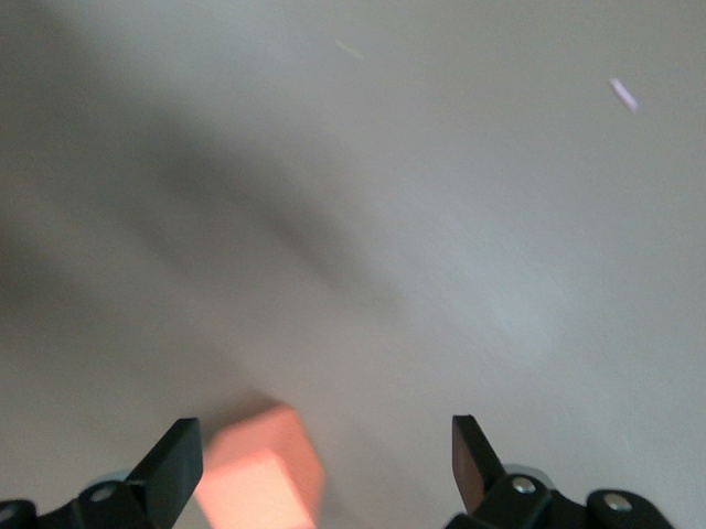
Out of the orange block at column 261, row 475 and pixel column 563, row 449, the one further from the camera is pixel column 563, row 449.
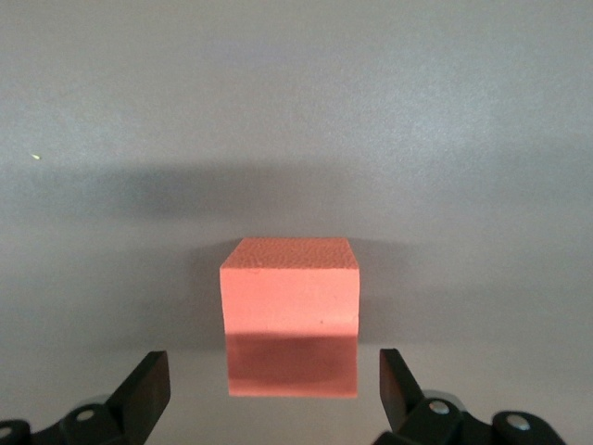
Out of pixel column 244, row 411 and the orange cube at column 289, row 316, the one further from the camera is pixel column 244, row 411.
